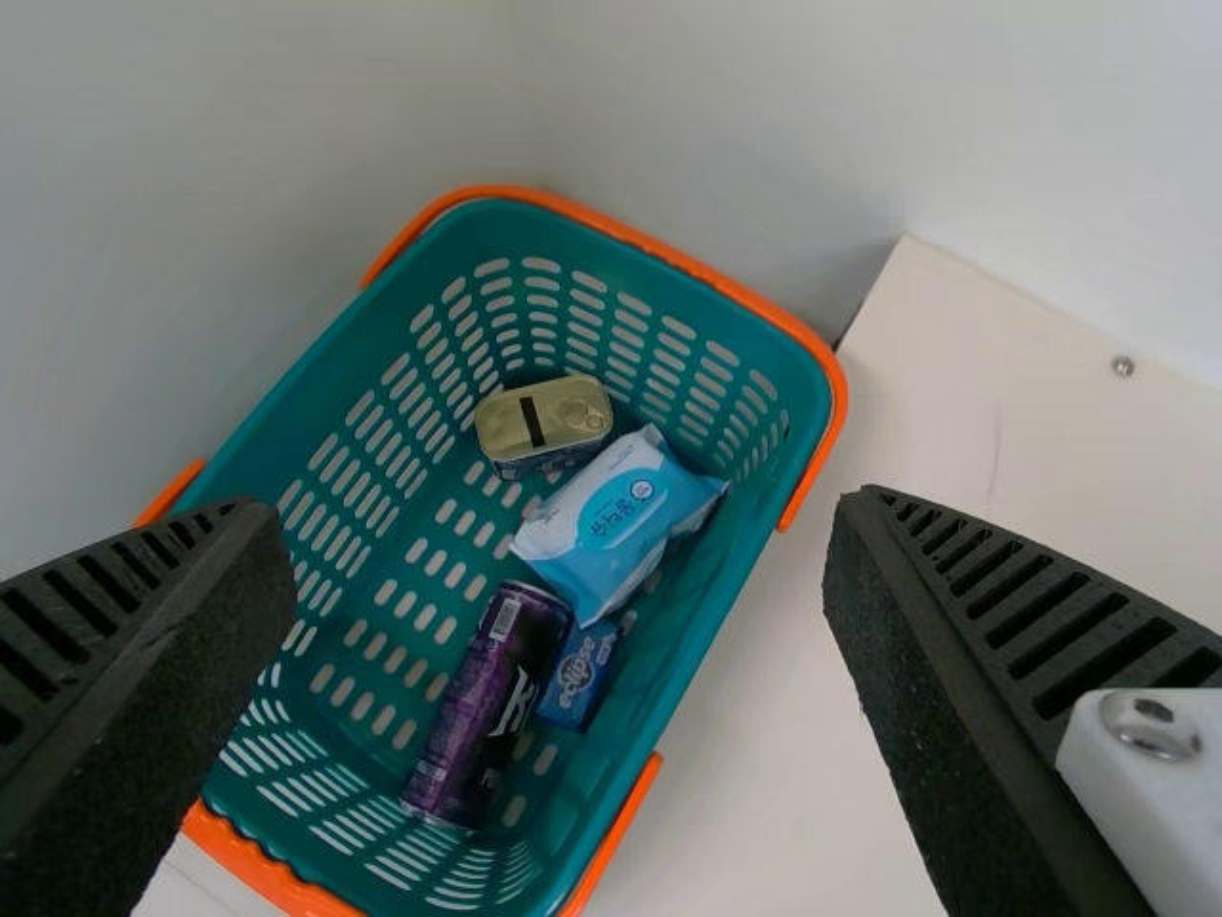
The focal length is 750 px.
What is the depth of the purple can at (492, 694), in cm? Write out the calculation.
True size ≈ 14.9 cm
Opposite edges: (438, 820), (539, 589)
Size in pixels = sqrt((539 - 438)^2 + (820 - 589)^2) = 252 px
Depth = focal length * true size / size in pixels = 750 * 14.9 / 252 = 44.3 cm
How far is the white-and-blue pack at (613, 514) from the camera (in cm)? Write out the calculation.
True size ≈ 8.7 cm
Opposite edges: (575, 476), (660, 562)
Size in pixels = sqrt((660 - 575)^2 + (562 - 476)^2) = 121 px
Depth = focal length * true size / size in pixels = 750 * 8.7 / 121 = 53.9 cm
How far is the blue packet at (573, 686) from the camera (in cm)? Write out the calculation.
True size ≈ 7.5 cm
Opposite edges: (557, 725), (603, 620)
Size in pixels = sqrt((603 - 557)^2 + (725 - 620)^2) = 115 px
Depth = focal length * true size / size in pixels = 750 * 7.5 / 115 = 48.9 cm
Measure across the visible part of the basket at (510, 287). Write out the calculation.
True size ≈ 25.7 cm
Opposite edges: (227, 443), (682, 689)
Size in pixels = sqrt((682 - 227)^2 + (689 - 443)^2) = 517 px
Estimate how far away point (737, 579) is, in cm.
35.6
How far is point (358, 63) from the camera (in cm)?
45.9
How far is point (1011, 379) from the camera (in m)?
0.481
